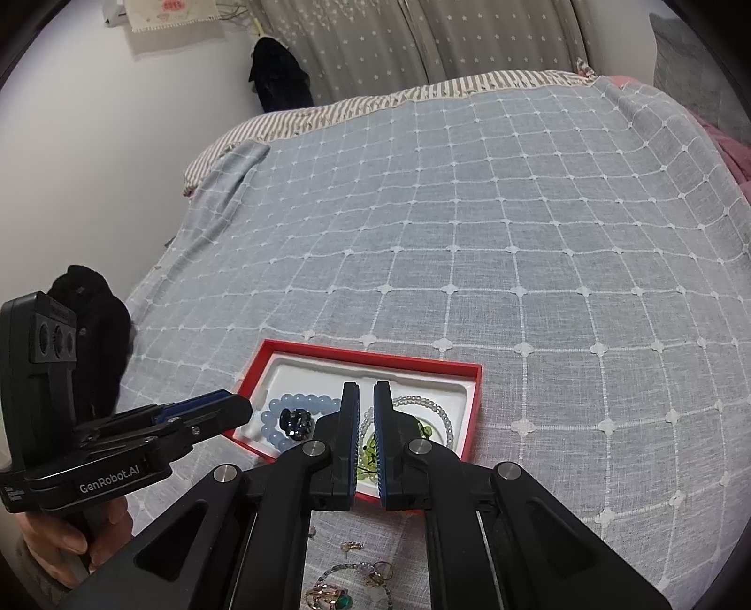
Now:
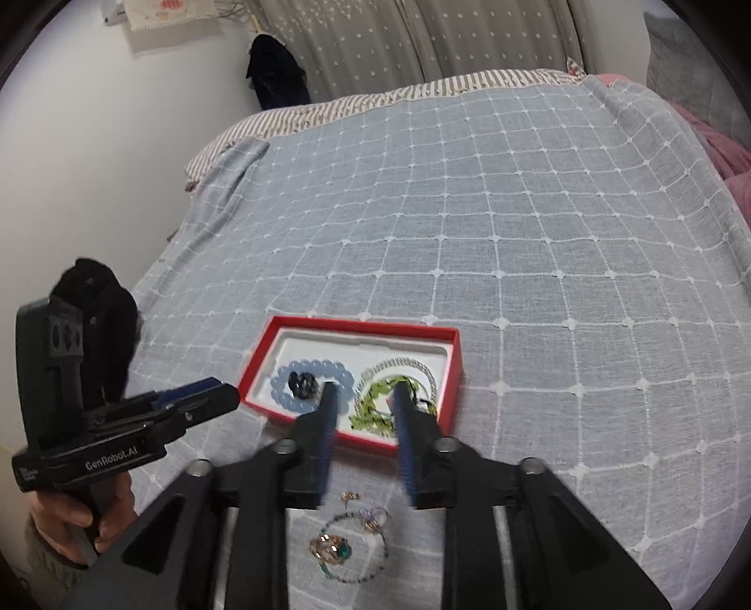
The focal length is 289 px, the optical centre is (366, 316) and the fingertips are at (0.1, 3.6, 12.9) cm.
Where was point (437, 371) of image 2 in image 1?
[454, 413]
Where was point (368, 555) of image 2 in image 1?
[370, 607]
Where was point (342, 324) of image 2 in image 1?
[342, 354]
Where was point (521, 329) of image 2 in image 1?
[546, 356]
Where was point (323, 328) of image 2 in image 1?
[320, 357]
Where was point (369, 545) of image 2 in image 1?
[371, 597]
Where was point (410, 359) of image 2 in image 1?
[422, 398]
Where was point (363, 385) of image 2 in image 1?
[366, 426]
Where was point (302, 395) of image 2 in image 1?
[296, 436]
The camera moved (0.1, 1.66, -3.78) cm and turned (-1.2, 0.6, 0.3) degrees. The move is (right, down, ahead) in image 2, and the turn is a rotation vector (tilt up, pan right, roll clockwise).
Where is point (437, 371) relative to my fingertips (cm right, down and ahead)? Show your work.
Same point in image 1: (454, 413)
Lens distortion: too large to triangulate
Depth ≈ 20.6 cm
Right of the camera ≈ 5.2 cm
Down from the camera ≈ 4.0 cm
From the fingertips = (right, down, depth) − fingertips = (5.2, 4.0, 20.6) − (0.1, 3.6, 12.9) = (5.1, 0.4, 7.7) cm
Is that point where the fingertips would close? no
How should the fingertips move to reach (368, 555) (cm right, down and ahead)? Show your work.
Same point in image 1: (370, 607)
Lens distortion: too large to triangulate
Depth ≈ 16.0 cm
Right of the camera ≈ 0.1 cm
Down from the camera ≈ 17.7 cm
From the fingertips = (right, down, depth) − fingertips = (0.1, 17.7, 16.0) − (0.1, 3.6, 12.9) = (0.0, 14.1, 3.1) cm
Is that point where the fingertips would close? no
